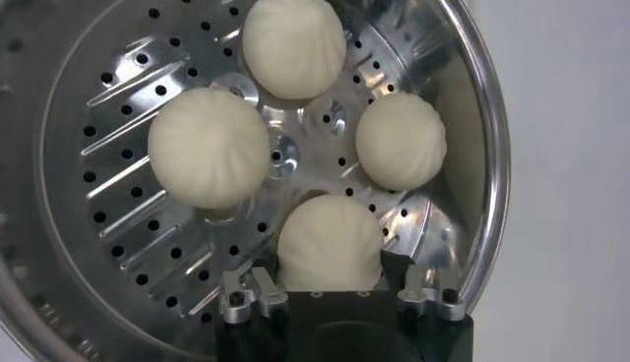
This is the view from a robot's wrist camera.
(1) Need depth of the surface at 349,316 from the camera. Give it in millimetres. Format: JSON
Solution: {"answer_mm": 146}
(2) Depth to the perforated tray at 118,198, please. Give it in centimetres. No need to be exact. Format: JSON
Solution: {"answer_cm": 20}
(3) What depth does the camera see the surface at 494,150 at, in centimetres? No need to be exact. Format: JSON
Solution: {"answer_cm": 24}
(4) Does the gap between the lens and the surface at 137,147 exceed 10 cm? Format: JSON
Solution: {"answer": true}
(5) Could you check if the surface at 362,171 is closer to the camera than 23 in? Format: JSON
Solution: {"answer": true}
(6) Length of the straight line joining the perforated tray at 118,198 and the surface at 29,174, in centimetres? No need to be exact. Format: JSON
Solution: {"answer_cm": 4}
